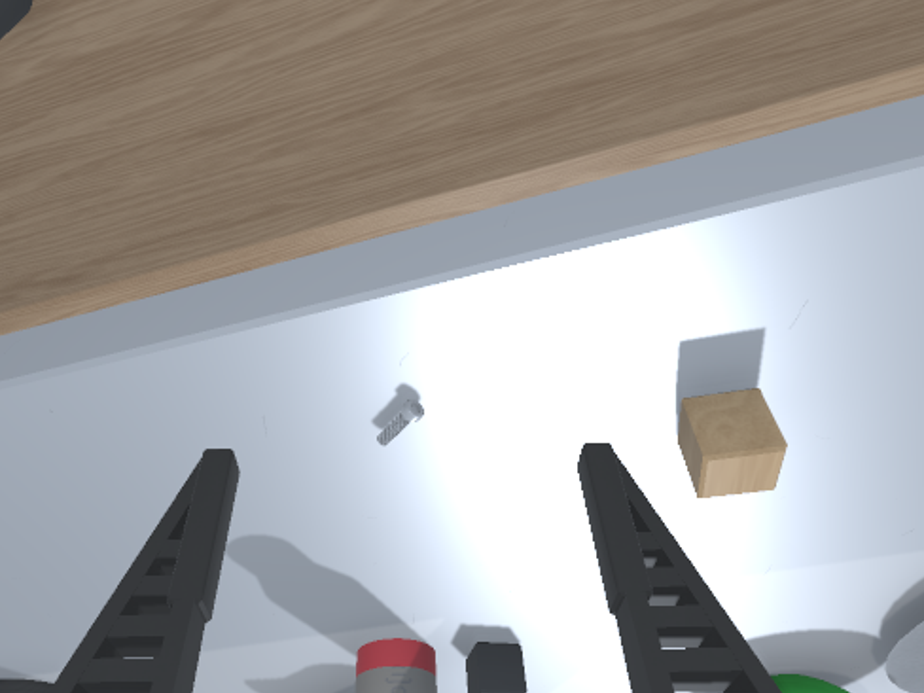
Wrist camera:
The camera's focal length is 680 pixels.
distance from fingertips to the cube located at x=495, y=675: 32.3 cm
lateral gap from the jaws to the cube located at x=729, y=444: 10.7 cm to the right
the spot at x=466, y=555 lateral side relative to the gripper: right
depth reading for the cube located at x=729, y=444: 22.6 cm
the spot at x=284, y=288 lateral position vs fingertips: 3.9 cm to the left
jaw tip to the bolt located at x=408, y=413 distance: 11.6 cm
